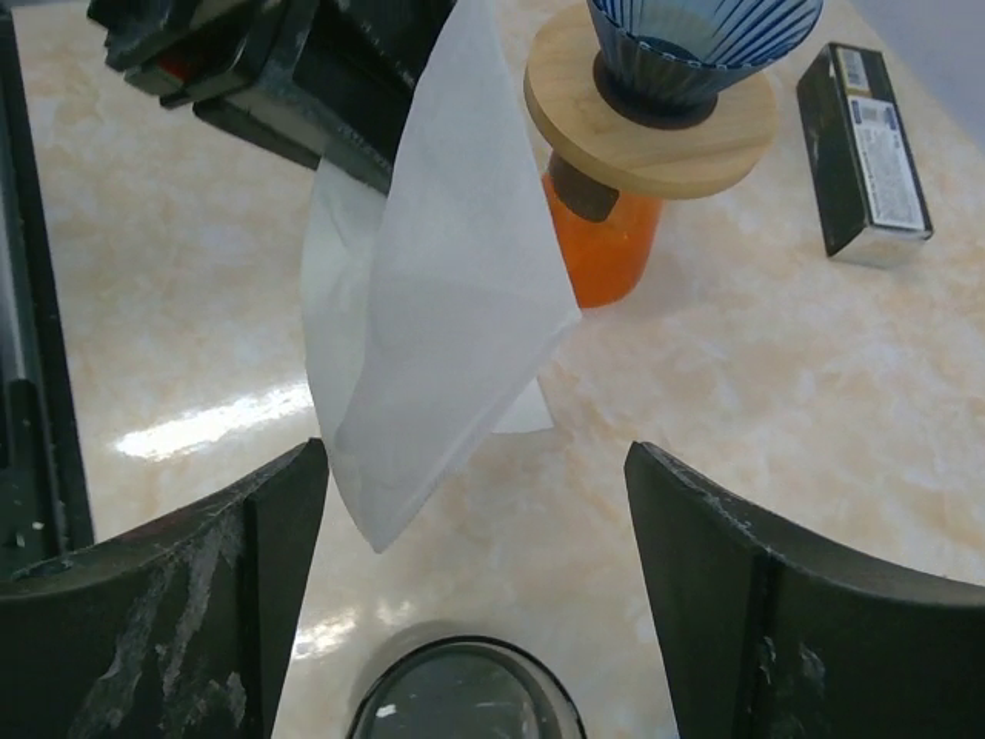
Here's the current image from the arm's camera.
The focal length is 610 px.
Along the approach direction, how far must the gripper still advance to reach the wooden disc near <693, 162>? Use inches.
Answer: Roughly 6.2 in.
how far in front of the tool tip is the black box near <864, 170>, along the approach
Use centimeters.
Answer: Around 30.1 cm forward.
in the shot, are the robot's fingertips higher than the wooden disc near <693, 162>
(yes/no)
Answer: No.
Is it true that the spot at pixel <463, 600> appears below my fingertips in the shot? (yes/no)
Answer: Yes.
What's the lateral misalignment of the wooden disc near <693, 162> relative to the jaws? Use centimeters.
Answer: It comes to 9.1 cm to the right.
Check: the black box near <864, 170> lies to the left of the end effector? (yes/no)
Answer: No
